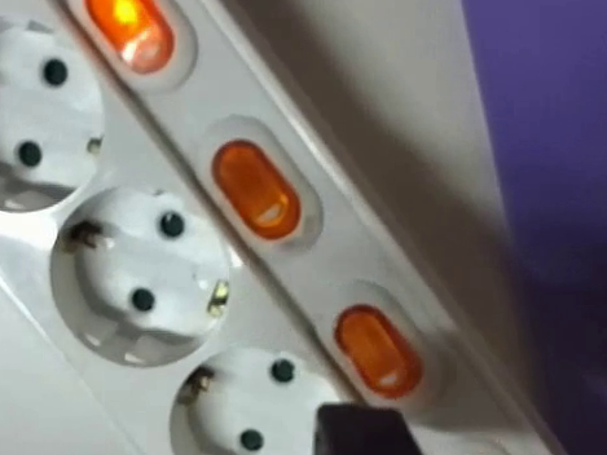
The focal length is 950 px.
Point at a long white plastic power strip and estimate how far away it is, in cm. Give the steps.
Location: (58, 122)
Opposite edges: (18, 303), (288, 93)
Span in pixels = sqrt((288 - 18)**2 + (303 - 93)**2) = 342 px
True span ~ 7.4 cm
Depth = focal length * true span / span in pixels = 950 * 7.4 / 342 = 20.6 cm
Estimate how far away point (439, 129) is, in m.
0.218
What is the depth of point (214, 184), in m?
0.193
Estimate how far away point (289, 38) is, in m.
0.218
